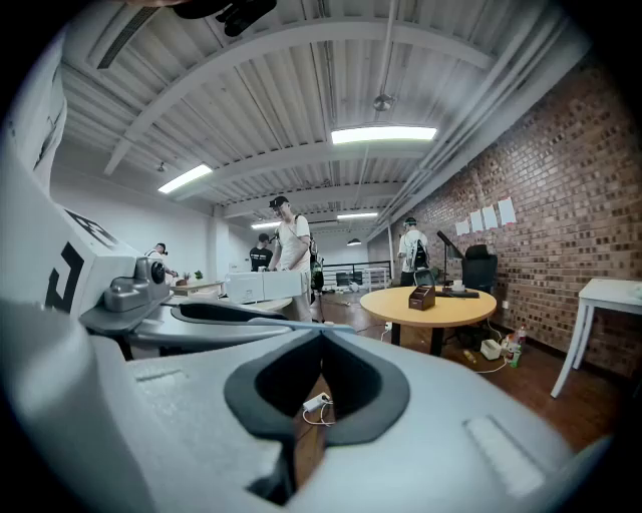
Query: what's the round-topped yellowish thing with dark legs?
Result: a round table
Query: Okay, the point at (405, 292) versus the point at (198, 246): which one's closer to the camera?
Result: Closer: the point at (405, 292)
Query: Which object lies further away from the lens, the box at (421, 297) or the point at (433, 194)?
Result: Probably the point at (433, 194).
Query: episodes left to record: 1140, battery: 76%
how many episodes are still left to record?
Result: 1140 episodes
Query: The point at (290, 149) or the point at (369, 244): which one is nearer the camera?
Result: The point at (290, 149) is closer.
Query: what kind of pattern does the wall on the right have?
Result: it has a brick pattern in mixed brown and tan tones.
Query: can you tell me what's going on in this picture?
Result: it's a wide fisheye view from a robot's gripper of a big room with a brick wall, a round table and a few people standing around.
